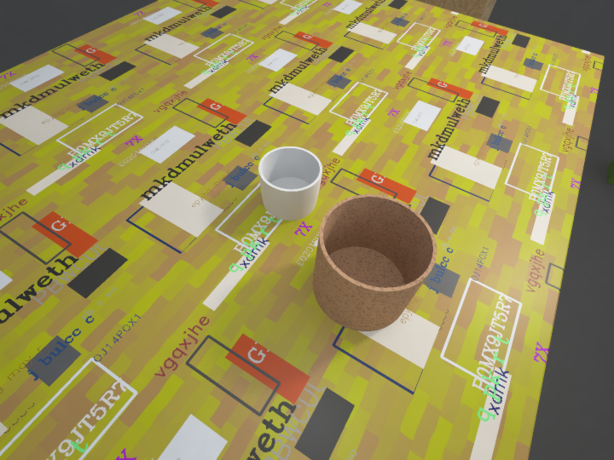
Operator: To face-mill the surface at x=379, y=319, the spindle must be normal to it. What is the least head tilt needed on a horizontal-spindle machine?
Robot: Approximately 0 degrees
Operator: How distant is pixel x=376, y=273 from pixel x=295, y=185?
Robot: Approximately 0.143 m
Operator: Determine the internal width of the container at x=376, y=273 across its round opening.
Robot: Approximately 0.091 m
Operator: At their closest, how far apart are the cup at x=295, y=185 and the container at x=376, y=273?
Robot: Approximately 0.051 m
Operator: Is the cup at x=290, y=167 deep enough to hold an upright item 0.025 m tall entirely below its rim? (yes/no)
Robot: Yes
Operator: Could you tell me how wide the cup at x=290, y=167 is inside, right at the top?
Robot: Approximately 0.063 m
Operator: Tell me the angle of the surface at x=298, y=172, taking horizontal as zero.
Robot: Approximately 86 degrees
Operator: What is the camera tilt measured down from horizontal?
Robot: Approximately 54 degrees
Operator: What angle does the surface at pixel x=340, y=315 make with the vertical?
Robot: Approximately 0 degrees
